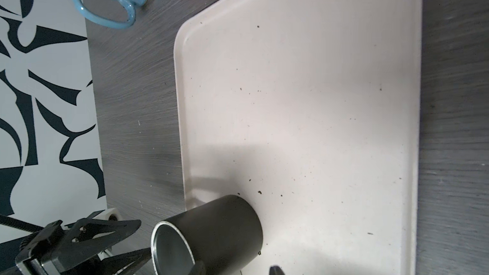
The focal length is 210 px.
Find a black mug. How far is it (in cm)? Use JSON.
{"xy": [215, 234], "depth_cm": 20.6}
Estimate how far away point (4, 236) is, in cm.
50.6
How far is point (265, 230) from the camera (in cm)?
24.8
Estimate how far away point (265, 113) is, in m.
0.231
